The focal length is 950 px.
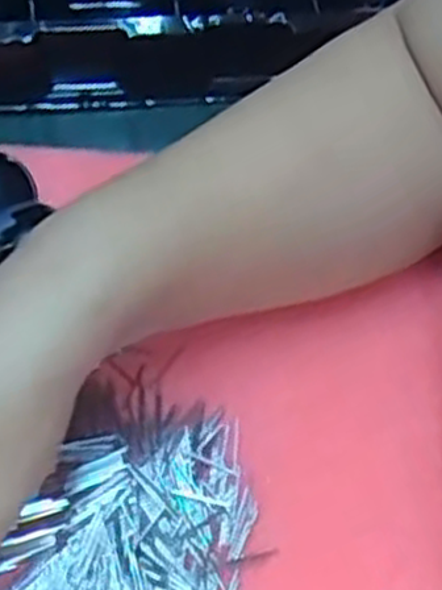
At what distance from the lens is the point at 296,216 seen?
1.159 feet

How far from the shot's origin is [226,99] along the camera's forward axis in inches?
18.74

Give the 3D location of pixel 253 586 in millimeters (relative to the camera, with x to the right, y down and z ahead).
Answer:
(11, 99, 335)

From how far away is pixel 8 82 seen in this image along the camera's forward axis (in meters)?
0.452

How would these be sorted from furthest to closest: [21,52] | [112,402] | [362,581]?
[21,52] > [112,402] > [362,581]

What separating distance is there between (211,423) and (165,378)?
26 mm

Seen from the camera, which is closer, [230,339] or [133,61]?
[230,339]

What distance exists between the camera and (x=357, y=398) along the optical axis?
0.376 metres

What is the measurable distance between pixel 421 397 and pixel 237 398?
0.072 metres

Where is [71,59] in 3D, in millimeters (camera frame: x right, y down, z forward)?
(-72, -113, 449)

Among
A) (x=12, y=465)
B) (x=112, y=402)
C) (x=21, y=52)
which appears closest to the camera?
(x=12, y=465)

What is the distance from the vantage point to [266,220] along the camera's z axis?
1.137 feet

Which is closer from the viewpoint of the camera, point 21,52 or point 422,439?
point 422,439

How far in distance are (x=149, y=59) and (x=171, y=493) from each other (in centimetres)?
20.8

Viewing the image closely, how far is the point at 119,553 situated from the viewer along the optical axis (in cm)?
33.9

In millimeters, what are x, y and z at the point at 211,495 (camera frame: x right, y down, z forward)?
(-3, 72, 350)

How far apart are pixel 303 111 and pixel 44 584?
19.9 cm

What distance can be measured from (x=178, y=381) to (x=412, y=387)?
0.303 feet

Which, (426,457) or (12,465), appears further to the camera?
(426,457)

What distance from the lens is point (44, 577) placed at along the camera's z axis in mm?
334

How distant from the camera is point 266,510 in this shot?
35.1 cm

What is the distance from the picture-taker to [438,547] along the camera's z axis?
0.342 m

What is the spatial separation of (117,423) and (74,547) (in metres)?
0.050
